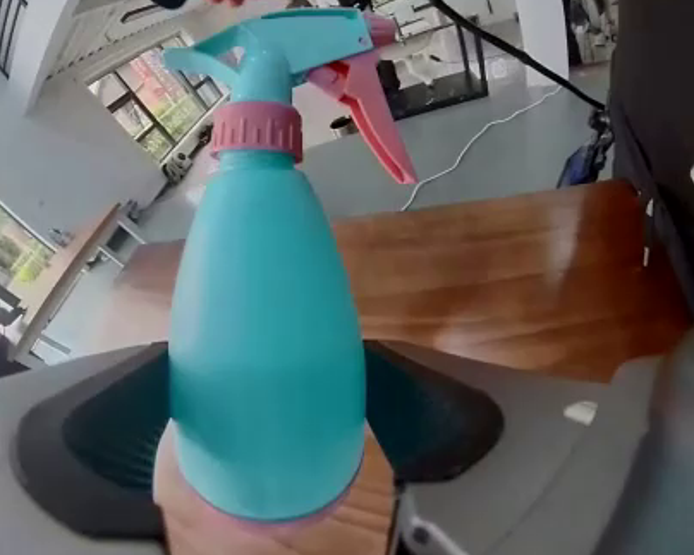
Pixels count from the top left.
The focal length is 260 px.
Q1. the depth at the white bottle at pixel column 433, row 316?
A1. white bottle not visible

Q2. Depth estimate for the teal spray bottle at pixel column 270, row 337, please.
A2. ~2.6 in

